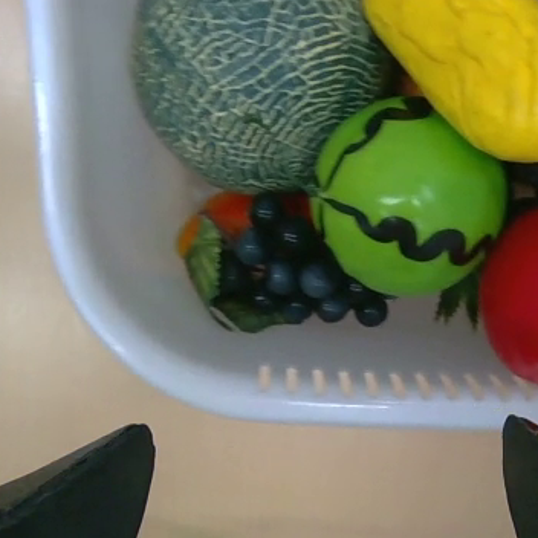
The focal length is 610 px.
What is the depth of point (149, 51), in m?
0.245
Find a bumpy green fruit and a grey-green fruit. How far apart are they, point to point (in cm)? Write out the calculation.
Bumpy green fruit: at (410, 204), depth ≈ 22.3 cm
Grey-green fruit: at (249, 71), depth ≈ 23.3 cm
Gap in the image plane ≈ 8.2 cm
Depth gap = 23.3 − 22.3 = 1.0 cm
Distance = √(gap in the image plane² + depth gap²) = √(8.2² + 1.0²) = 8.3 cm
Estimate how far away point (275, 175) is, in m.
0.270
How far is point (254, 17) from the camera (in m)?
0.227
